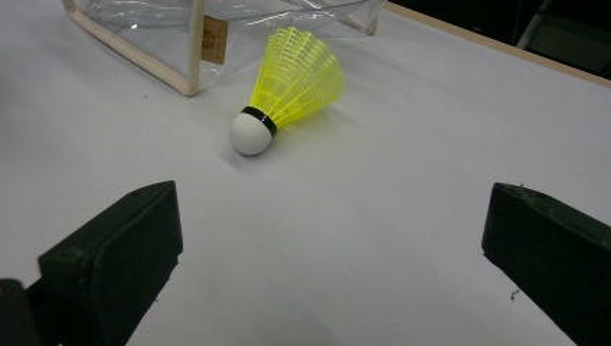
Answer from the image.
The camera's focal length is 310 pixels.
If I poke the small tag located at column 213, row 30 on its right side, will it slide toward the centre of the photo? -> no
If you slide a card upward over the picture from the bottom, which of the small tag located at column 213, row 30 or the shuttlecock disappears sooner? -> the shuttlecock
